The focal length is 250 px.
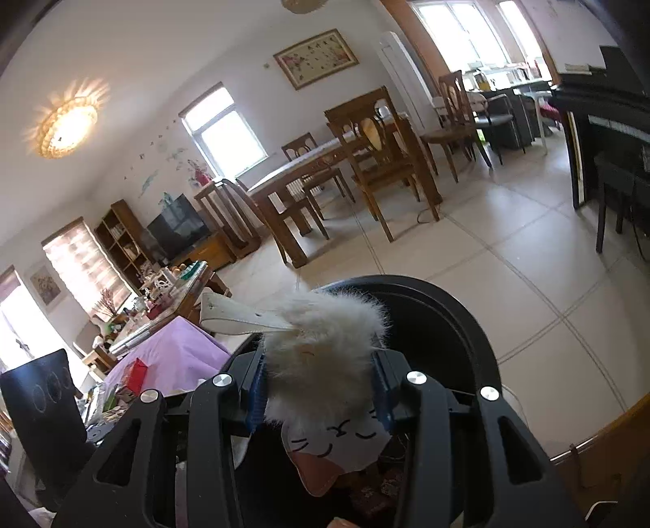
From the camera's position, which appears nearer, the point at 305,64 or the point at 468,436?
the point at 468,436

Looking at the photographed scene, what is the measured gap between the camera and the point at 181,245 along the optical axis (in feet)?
11.207

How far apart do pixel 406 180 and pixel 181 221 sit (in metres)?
3.073

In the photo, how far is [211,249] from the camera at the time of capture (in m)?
3.231

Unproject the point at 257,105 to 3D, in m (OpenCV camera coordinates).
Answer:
(-0.822, -2.227, 2.720)

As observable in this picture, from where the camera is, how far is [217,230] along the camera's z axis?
3.195 m

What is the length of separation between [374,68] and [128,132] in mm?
3840

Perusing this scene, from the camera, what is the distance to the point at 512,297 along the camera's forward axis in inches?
33.56

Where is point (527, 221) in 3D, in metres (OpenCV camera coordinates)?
(1.262, -0.310, 1.101)

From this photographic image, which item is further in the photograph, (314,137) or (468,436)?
(314,137)

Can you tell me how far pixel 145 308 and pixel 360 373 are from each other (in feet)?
8.987

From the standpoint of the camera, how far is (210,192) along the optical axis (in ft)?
9.564

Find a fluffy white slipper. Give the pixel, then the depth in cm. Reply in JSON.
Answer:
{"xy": [321, 357], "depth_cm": 9.0}

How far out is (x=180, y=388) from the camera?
26.5cm

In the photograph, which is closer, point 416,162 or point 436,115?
point 416,162

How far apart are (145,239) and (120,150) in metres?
1.670

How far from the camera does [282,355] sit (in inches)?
3.58

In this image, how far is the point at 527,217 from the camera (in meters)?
1.123
